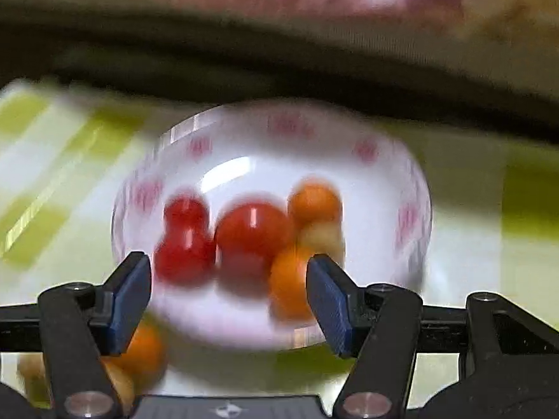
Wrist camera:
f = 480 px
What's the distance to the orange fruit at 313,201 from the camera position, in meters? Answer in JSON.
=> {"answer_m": 0.254}
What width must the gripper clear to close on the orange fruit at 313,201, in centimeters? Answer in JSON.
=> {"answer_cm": 3.0}
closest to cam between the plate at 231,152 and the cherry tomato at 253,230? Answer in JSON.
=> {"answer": "cherry tomato"}
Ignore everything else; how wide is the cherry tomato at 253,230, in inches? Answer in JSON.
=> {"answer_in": 1.6}
